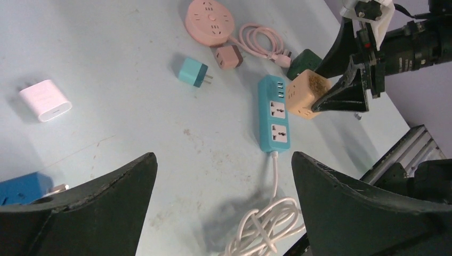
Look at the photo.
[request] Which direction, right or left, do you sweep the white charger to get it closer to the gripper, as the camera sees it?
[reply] right
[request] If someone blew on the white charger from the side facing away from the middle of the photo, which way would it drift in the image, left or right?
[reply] right
